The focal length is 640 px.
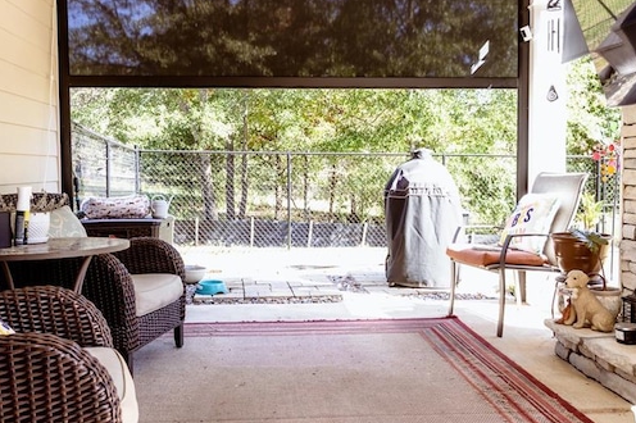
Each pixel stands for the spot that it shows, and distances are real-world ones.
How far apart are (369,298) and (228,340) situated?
1.56m

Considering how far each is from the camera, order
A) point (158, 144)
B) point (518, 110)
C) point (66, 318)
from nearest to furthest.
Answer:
point (66, 318)
point (518, 110)
point (158, 144)

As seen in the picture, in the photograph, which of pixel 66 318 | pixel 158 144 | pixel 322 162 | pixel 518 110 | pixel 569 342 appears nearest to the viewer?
pixel 66 318

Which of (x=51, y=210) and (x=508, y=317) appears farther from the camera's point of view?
(x=508, y=317)

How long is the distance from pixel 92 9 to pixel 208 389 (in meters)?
3.20

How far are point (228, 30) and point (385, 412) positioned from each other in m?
3.29

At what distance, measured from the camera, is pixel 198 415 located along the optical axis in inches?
103

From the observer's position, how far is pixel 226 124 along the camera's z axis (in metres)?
10.4

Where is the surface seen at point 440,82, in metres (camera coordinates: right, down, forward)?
(0.96, -1.01, 5.01)

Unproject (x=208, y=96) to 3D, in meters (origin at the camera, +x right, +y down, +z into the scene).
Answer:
(-1.78, -1.86, 10.38)

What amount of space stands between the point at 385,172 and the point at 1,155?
5795mm

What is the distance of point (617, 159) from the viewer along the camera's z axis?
205 inches

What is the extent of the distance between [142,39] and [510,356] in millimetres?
3446

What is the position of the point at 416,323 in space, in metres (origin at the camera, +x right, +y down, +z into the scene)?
(0.64, 0.73, 4.16)

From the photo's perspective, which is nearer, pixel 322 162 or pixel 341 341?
pixel 341 341

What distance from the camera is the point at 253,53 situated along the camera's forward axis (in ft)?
16.1

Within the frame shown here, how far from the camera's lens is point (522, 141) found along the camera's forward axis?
514 cm

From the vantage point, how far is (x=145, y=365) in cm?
331

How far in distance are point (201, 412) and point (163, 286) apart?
2.71 ft

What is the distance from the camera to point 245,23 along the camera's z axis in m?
4.88

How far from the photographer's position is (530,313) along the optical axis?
443cm

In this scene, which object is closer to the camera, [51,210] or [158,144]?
[51,210]

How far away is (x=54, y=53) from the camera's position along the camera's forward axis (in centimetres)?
470
